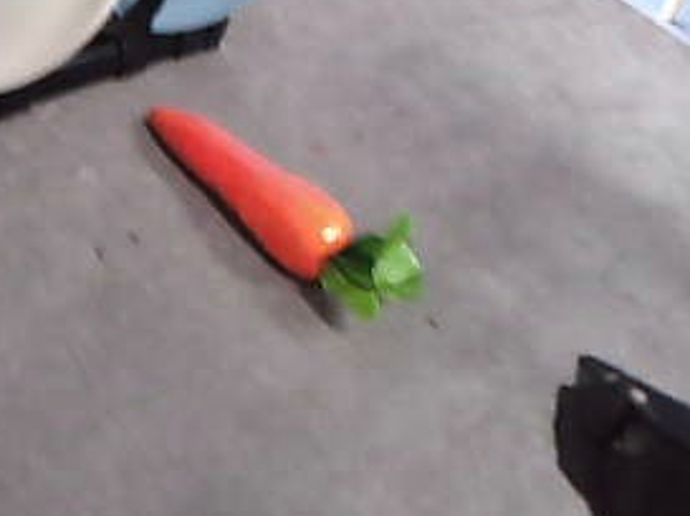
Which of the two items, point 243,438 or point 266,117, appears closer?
point 243,438

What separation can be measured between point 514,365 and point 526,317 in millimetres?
42

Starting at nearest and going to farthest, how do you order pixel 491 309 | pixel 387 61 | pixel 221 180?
pixel 221 180, pixel 491 309, pixel 387 61

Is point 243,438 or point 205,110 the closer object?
point 243,438

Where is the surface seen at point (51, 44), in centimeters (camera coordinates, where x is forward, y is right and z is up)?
(54.4, -14.3, 10.4)

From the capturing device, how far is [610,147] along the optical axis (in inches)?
32.81

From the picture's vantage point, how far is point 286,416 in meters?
0.534

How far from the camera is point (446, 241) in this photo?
2.236 feet

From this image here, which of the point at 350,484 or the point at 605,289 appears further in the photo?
the point at 605,289

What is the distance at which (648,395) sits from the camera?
0.126 meters

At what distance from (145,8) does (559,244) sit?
28.9 cm

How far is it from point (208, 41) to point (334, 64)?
97mm

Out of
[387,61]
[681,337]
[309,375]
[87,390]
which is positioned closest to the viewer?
[87,390]

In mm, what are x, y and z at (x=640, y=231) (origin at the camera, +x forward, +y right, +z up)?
(774, 187, 18)

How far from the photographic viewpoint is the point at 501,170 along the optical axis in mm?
759

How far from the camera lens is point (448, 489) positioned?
0.548m

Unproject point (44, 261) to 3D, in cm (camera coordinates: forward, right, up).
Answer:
(53.6, -14.3, -0.3)

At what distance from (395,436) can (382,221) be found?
153 millimetres

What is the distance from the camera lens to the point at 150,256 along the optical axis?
1.862 feet

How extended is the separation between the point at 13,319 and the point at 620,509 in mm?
415

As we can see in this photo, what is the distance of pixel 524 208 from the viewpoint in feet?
2.420

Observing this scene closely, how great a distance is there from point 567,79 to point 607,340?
27.5 cm

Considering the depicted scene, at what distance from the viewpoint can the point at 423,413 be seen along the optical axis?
574mm
